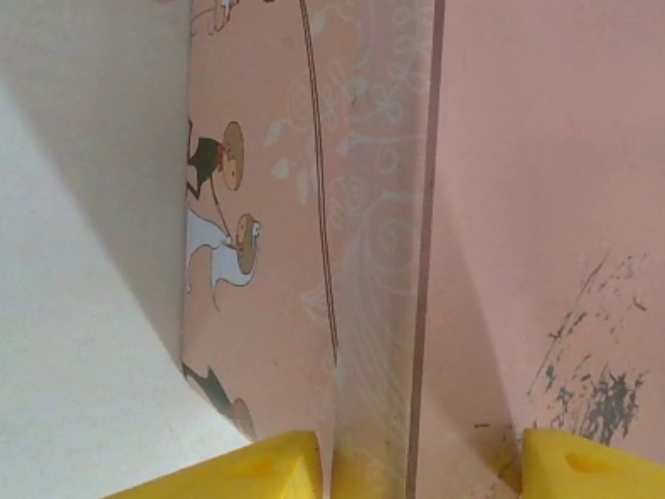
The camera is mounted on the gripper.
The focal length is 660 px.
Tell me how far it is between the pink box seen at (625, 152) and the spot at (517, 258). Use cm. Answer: Around 2.6cm
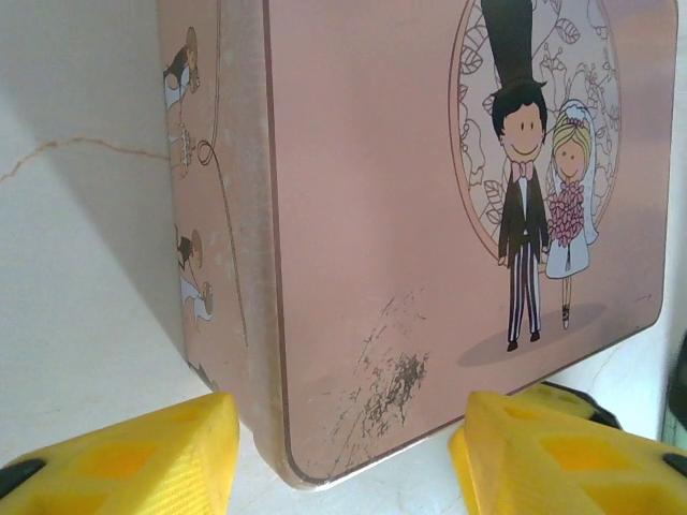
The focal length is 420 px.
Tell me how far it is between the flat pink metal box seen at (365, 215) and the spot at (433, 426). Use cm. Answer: Around 7.1cm
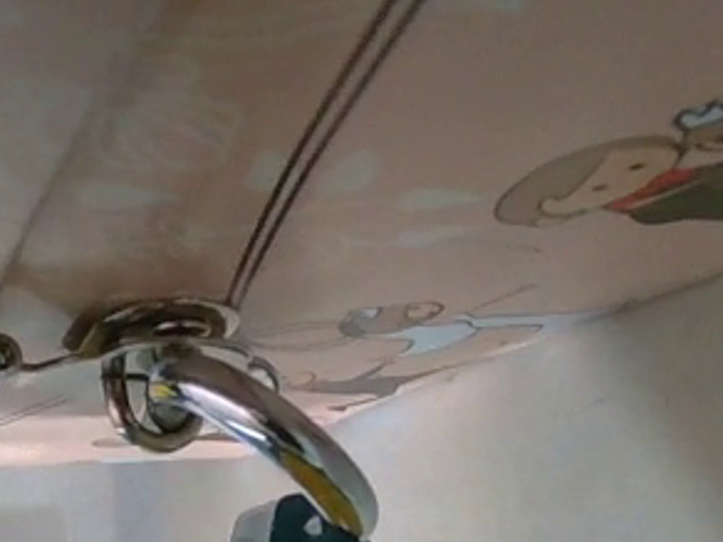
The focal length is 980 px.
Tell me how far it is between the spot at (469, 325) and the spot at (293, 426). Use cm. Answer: Around 3.0cm
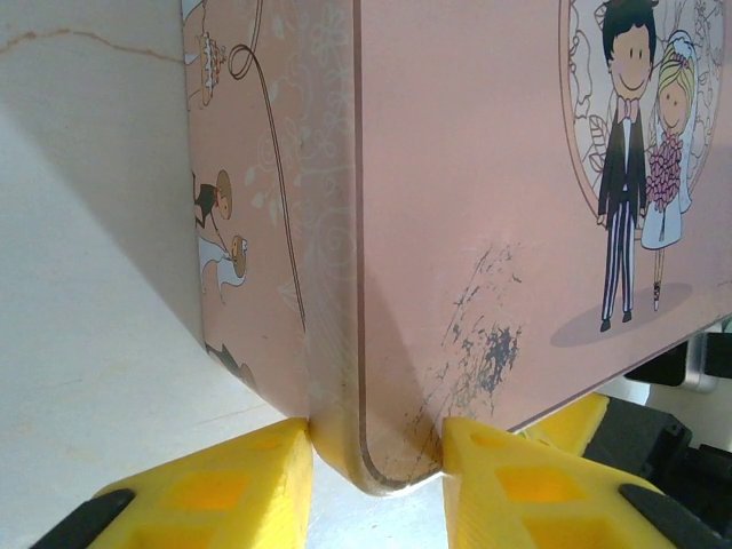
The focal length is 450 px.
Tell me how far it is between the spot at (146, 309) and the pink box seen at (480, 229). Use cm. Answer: Around 10.1cm
